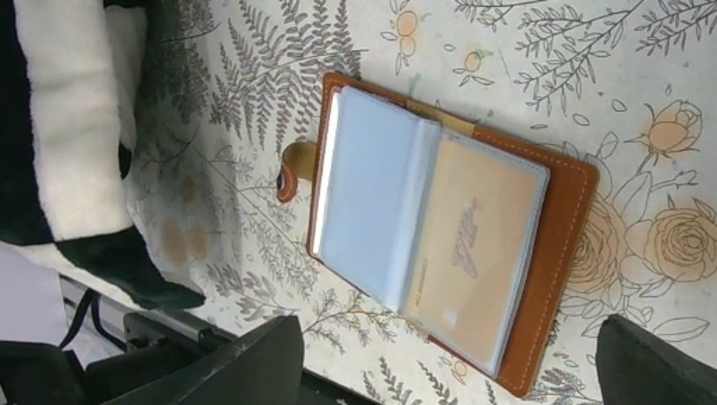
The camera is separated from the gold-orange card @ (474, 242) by 25.2 cm.
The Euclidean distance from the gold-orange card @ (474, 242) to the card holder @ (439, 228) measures 2.1 cm.
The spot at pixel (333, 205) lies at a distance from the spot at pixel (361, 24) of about 9.0 cm.
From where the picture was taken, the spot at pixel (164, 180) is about 49.6 cm away.
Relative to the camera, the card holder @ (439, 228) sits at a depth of 26.7 cm.
